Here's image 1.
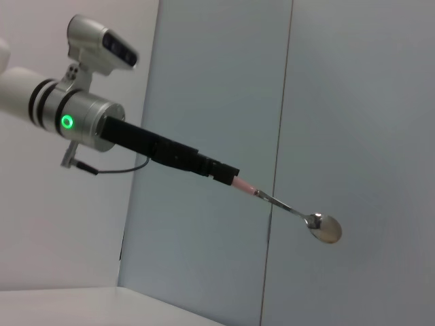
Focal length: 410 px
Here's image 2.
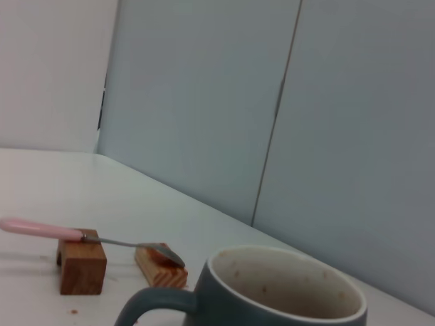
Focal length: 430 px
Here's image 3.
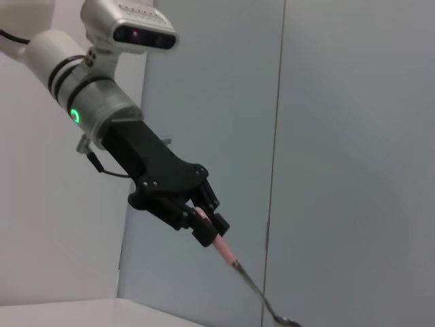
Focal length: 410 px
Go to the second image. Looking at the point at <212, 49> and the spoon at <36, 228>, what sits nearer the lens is the spoon at <36, 228>.
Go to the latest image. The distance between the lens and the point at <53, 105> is 32.9 inches.
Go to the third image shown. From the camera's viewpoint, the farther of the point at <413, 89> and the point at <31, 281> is the point at <31, 281>.
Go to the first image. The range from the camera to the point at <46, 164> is 32.0 inches.
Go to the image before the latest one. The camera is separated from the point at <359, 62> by 20.2 inches.
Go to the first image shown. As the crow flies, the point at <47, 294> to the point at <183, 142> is 15.6 inches.
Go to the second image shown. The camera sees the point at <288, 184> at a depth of 22.4 inches.
